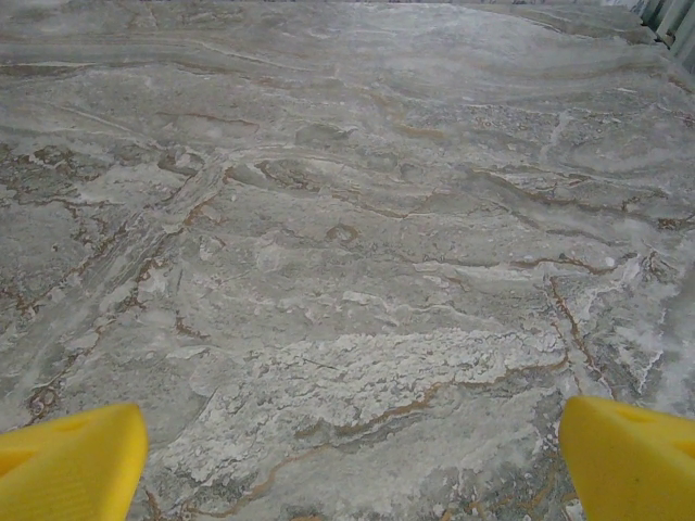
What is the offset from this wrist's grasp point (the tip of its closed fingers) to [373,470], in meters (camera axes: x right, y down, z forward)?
(0.007, 0.034, 0.047)

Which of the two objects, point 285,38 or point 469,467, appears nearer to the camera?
point 469,467

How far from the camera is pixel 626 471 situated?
74 millimetres

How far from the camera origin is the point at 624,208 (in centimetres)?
21.3

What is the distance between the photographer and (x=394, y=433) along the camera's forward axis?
14.7cm

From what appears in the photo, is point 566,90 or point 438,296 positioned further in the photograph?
point 566,90

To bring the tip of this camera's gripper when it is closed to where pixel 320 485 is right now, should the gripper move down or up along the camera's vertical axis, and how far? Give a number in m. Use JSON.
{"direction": "down", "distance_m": 0.038}

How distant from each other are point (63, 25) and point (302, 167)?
0.877ft

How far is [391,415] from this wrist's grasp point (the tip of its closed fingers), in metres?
0.063

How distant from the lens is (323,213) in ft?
0.692

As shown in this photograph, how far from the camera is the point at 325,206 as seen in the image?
21.4cm

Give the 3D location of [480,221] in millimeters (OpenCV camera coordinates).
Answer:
(64, -19, 208)

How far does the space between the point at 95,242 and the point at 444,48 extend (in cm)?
26.8

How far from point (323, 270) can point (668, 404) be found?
14.2 cm

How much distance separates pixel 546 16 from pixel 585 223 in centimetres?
23.4

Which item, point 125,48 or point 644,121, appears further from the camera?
point 125,48

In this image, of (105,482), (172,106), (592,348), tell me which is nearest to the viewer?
(105,482)

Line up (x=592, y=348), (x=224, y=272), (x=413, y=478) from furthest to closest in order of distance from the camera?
(x=224, y=272) > (x=592, y=348) > (x=413, y=478)

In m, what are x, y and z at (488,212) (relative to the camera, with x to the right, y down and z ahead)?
(0.069, -0.024, 0.211)

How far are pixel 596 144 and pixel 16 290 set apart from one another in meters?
0.306

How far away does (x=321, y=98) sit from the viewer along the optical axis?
27.3 cm

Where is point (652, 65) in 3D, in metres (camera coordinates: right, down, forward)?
(0.216, -0.139, 0.299)

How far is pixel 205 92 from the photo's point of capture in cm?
27.7

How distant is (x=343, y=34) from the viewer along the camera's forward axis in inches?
12.86

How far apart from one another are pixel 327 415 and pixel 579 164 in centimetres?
19.2

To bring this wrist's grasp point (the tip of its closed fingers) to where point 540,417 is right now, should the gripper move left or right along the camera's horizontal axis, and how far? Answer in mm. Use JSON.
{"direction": "right", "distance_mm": 67}

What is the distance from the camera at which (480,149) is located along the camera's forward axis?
0.242 meters
